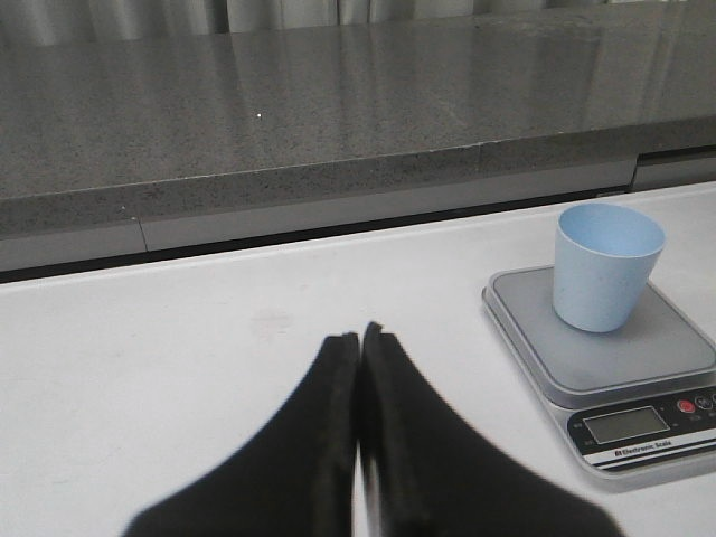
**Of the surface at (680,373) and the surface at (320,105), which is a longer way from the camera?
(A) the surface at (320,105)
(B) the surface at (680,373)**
(A) the surface at (320,105)

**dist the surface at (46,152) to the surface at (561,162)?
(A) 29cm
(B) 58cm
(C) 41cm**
(B) 58cm

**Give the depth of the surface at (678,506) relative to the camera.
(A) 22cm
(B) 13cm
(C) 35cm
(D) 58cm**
(C) 35cm

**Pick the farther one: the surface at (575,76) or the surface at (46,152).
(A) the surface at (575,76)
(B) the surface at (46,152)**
(A) the surface at (575,76)

